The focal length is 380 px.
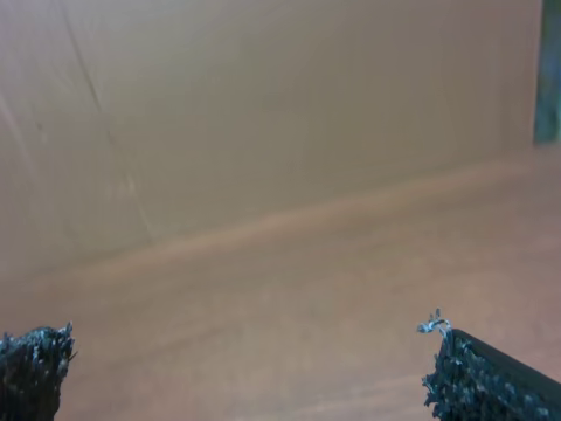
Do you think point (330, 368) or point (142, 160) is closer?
point (330, 368)

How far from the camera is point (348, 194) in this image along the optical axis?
0.641 metres

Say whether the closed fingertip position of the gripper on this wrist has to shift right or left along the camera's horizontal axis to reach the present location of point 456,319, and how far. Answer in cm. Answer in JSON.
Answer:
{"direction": "right", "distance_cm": 16.2}

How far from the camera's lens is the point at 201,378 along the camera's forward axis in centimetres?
34.5

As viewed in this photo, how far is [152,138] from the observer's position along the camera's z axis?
57.6 cm

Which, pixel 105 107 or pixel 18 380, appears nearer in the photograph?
pixel 18 380

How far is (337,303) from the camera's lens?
0.401 metres

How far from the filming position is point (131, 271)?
0.564 m

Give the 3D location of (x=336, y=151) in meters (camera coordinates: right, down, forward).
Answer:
(0.088, -0.095, 0.617)

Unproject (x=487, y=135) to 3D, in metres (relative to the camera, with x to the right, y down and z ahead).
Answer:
(0.338, -0.123, 0.638)

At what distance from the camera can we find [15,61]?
1.682 feet

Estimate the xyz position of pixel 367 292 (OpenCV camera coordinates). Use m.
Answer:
(0.090, 0.086, 0.404)

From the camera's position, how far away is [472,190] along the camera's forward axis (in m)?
0.558

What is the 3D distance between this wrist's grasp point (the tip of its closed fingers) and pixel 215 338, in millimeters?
318

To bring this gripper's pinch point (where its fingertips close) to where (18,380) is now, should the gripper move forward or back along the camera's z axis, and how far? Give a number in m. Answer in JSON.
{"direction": "back", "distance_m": 0.023}

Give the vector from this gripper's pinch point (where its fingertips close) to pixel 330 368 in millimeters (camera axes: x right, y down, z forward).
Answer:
(48, 100, 231)

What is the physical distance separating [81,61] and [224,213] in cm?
31.2

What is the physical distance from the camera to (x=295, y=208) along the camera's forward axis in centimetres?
63.6

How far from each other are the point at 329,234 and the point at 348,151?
6.27 inches

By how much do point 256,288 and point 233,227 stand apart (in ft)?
0.627

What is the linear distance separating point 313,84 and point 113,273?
421 mm

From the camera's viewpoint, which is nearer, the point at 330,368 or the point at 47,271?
the point at 330,368

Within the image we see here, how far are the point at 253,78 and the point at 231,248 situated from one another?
253 millimetres

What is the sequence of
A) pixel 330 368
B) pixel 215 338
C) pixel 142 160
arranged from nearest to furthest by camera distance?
pixel 330 368 < pixel 215 338 < pixel 142 160

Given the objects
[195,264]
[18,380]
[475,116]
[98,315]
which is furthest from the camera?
[475,116]

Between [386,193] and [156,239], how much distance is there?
1.275 feet

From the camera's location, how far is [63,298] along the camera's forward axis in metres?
0.534
